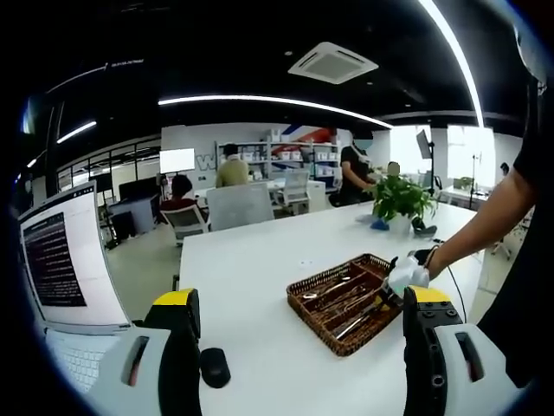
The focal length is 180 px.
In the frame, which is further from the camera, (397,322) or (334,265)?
(334,265)

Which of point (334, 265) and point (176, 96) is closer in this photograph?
point (334, 265)

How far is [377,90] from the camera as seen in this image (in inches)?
115.38

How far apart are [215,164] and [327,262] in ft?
17.597

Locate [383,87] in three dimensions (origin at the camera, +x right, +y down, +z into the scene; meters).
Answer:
(1.805, -2.535, 2.688)

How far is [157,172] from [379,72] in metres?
6.020

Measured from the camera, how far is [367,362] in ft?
0.852

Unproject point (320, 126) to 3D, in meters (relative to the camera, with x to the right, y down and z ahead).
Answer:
(0.964, -3.130, 6.058)

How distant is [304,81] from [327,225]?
3.166 metres

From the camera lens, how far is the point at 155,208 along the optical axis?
11.709 feet

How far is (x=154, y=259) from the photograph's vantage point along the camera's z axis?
212.3 centimetres

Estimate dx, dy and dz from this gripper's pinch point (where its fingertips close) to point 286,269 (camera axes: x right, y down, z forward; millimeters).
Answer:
(-27, 158, 525)

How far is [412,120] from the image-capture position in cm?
414.2

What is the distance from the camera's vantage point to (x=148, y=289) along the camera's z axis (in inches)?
58.42

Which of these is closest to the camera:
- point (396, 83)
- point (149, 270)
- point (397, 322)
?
point (397, 322)

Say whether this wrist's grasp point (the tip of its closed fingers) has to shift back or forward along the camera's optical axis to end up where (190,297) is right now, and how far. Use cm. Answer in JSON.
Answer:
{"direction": "back", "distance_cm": 3.3}

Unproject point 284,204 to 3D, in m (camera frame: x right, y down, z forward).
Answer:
(-0.165, -0.155, 3.082)

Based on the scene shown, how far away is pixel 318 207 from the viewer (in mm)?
3373

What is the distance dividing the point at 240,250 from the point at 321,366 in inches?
25.13

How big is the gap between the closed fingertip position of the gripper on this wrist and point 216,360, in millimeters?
328

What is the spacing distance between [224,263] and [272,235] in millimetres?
348

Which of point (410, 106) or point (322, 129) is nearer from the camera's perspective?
point (410, 106)

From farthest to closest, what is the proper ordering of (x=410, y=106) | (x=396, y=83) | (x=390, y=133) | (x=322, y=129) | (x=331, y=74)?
(x=322, y=129), (x=390, y=133), (x=410, y=106), (x=396, y=83), (x=331, y=74)

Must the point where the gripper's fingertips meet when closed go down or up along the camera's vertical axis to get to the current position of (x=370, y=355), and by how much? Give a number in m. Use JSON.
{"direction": "down", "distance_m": 0.253}

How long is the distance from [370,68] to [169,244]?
4199 mm

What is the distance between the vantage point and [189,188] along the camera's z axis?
174.4 cm

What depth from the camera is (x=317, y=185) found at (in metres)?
3.305
